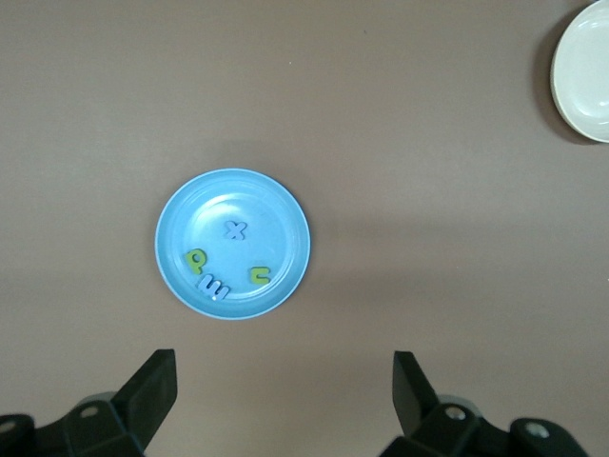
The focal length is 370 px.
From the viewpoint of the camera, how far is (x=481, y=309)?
0.561 meters

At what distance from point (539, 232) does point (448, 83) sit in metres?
0.265

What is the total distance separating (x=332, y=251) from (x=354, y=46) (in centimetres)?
28.2

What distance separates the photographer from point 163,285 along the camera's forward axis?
0.499m

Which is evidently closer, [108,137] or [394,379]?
[394,379]

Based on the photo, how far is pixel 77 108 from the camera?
1.519 feet

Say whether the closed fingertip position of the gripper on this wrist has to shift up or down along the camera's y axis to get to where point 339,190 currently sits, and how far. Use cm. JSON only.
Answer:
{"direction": "up", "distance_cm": 12.0}

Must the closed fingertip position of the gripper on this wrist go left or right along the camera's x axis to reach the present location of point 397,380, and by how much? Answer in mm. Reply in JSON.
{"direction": "right", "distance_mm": 45}

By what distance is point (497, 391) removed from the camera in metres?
0.580

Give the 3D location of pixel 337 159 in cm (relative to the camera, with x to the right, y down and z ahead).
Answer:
(4.1, -10.1, 50.9)

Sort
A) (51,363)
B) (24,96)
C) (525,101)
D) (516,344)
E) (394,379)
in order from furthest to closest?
(516,344) → (525,101) → (51,363) → (24,96) → (394,379)

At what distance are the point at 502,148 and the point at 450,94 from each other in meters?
0.111

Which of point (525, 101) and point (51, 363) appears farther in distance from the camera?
point (525, 101)

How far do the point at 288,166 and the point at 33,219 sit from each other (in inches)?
13.26

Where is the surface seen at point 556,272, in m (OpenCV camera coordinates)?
(0.388, 0.063, 0.570)

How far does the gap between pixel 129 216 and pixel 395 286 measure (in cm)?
38.0

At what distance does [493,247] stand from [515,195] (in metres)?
0.083

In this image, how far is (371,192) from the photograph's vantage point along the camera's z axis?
52.0 cm

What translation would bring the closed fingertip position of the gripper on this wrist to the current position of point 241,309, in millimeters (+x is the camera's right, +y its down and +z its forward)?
(-79, 42, 335)

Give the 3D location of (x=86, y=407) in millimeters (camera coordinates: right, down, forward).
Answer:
(-64, 50, 105)

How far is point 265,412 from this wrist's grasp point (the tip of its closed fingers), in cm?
42.6

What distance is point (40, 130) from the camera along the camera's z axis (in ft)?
1.511

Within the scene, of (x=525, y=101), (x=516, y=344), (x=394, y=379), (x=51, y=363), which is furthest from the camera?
(x=516, y=344)

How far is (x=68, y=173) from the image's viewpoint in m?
0.470

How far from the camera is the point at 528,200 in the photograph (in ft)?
1.807

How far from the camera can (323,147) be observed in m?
0.505

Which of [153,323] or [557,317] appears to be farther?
[557,317]
